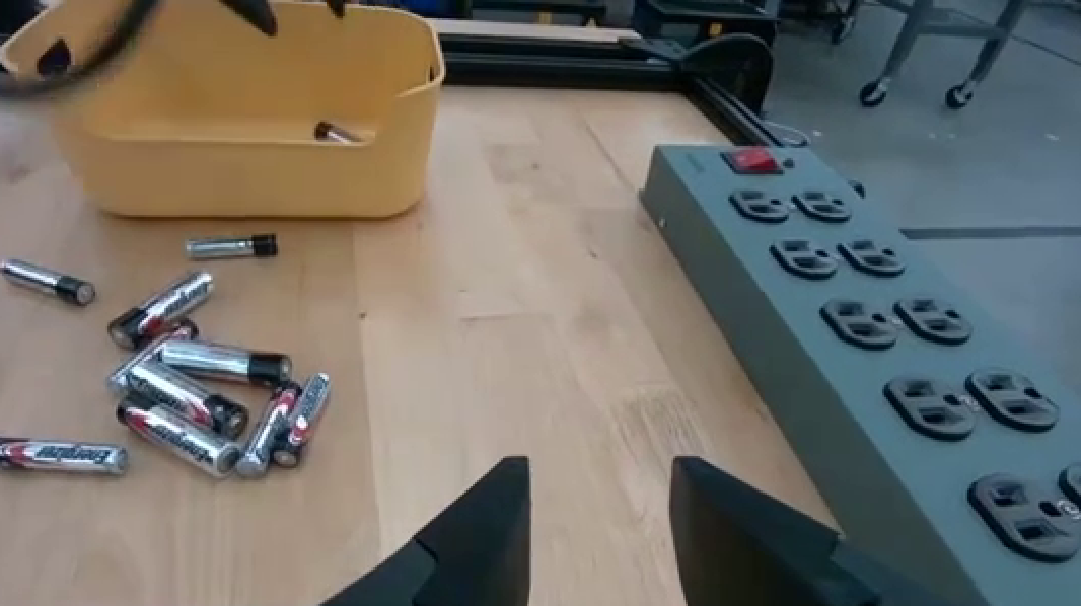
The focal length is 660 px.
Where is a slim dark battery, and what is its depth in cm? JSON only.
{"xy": [305, 414], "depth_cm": 25.3}
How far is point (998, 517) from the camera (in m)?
0.210
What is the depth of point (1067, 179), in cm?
278.1
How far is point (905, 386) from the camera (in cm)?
25.4
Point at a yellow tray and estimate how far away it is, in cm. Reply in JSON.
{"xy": [224, 142], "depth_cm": 31.7}
